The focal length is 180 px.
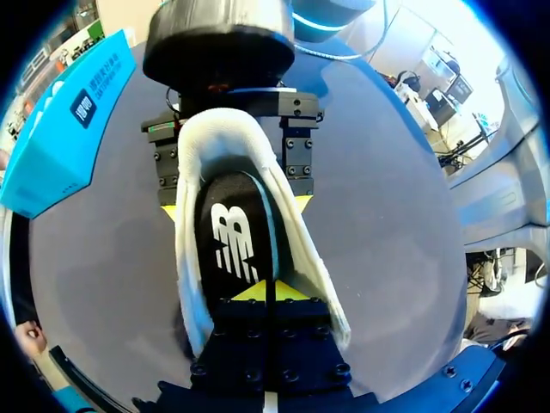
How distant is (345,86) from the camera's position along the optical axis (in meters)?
0.27

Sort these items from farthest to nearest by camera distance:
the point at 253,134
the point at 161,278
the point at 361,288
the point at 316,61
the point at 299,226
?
the point at 316,61
the point at 361,288
the point at 161,278
the point at 299,226
the point at 253,134

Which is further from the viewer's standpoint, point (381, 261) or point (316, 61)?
point (316, 61)

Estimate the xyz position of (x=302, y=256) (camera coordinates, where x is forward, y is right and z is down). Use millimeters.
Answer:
(101, 17, 26)

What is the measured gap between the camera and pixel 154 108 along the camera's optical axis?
0.688 feet

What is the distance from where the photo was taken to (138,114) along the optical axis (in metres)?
0.20

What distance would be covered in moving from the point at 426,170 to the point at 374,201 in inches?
6.93

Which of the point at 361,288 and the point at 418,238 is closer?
the point at 361,288

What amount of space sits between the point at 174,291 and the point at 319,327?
0.15m

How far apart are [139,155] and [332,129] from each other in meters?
0.27

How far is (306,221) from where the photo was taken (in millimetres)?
187

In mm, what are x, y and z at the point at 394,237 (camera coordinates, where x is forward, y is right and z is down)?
(196, 159, 35)

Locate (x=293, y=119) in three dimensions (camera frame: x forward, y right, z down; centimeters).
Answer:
(10.9, 1.4, -6.1)

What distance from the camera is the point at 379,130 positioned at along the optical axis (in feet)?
0.81

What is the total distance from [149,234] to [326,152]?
23.0cm

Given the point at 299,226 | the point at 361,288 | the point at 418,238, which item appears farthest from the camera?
the point at 418,238

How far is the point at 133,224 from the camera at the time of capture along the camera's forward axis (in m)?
0.16

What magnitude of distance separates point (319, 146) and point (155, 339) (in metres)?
0.30

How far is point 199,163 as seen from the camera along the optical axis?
8.7 cm

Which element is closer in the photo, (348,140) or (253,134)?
(253,134)

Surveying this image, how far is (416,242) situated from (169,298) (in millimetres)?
319

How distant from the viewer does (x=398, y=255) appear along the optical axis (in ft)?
0.62

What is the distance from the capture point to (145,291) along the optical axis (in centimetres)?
14.5
